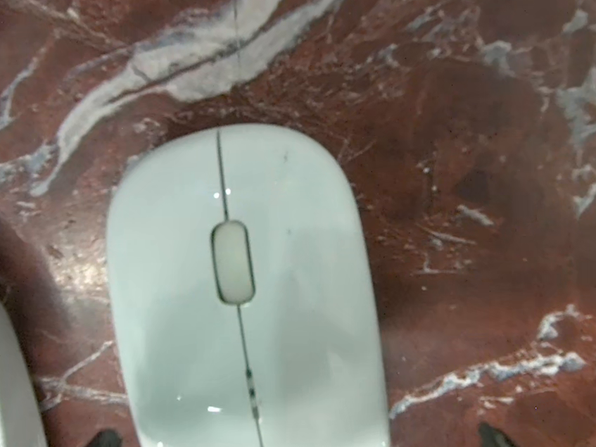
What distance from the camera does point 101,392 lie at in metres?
0.14

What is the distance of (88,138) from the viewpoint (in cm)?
11.4

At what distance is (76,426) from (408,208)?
114mm

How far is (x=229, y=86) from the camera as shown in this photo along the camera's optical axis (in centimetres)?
10.9

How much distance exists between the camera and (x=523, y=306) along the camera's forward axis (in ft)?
0.43

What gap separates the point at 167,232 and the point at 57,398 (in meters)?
0.07

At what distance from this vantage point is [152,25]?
0.10 meters

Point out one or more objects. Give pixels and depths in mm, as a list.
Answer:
- slim white mouse (248, 338): 103 mm

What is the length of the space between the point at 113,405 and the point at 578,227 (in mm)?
136

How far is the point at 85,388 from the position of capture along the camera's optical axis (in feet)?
0.46

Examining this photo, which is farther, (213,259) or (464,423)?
(464,423)

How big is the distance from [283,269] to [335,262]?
0.01m

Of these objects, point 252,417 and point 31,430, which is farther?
point 31,430

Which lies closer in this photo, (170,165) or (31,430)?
(170,165)

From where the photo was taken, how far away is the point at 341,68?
10.7 centimetres

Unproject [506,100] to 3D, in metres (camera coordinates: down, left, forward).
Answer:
(-0.027, -0.049, 0.110)

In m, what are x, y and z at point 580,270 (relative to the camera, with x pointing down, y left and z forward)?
(0.011, -0.074, 0.126)

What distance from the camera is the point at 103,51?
106mm
